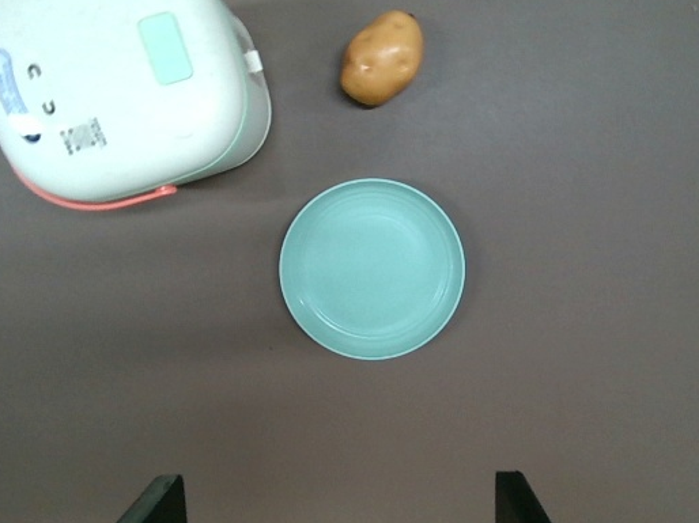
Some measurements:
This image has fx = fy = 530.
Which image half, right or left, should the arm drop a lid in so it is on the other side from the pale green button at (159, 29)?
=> right
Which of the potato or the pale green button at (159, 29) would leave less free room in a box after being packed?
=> the potato
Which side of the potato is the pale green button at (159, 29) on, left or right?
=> left
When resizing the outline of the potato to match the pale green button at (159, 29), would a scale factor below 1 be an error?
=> no
